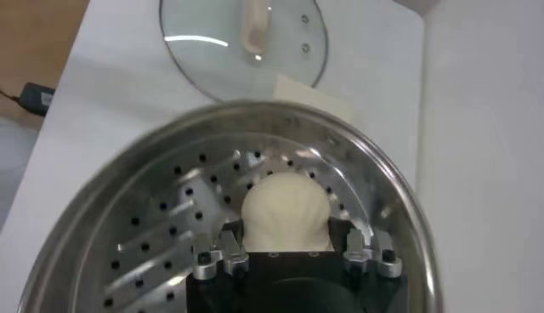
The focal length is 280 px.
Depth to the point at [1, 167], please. About 72.2 cm from the camera.
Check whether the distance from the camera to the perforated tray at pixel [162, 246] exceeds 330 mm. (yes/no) No.
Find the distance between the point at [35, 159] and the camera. About 34.4 cm.
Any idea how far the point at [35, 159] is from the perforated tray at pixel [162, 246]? Close to 24.0 cm.
